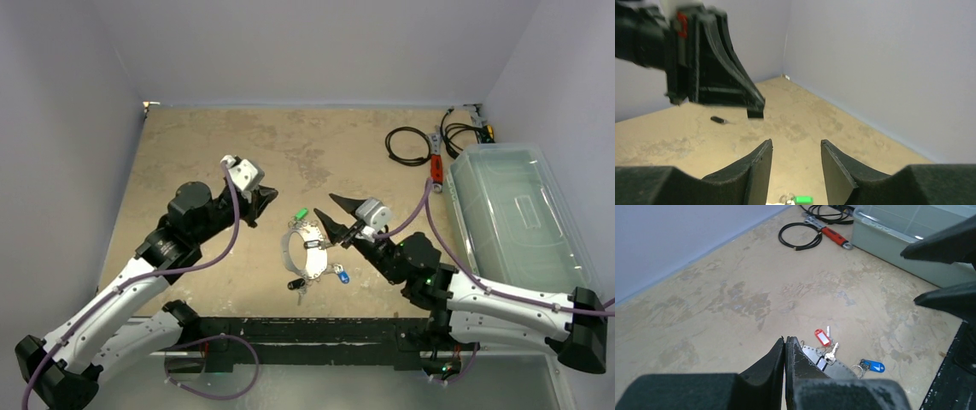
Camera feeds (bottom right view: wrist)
farther one between the red-tagged key at (x=822, y=334) and the surface at (x=742, y=264) = surface at (x=742, y=264)
farther one between the blue-tagged key at (x=872, y=366) and the surface at (x=805, y=300) = surface at (x=805, y=300)
farther one between the surface at (x=837, y=373) and the surface at (x=870, y=296) = surface at (x=870, y=296)
farther one between the surface at (x=644, y=316) and the surface at (x=909, y=397) = surface at (x=644, y=316)
distance from the red-tagged key at (x=822, y=334) to the blue-tagged key at (x=872, y=366) (cm) = 13.1
measured distance the surface at (x=909, y=397) to the surface at (x=805, y=300) (cm) = 32.0
the surface at (x=663, y=295) depth estimate (cm) = 51.3
dist the surface at (x=742, y=264) to the surface at (x=663, y=295) (cm) = 23.9
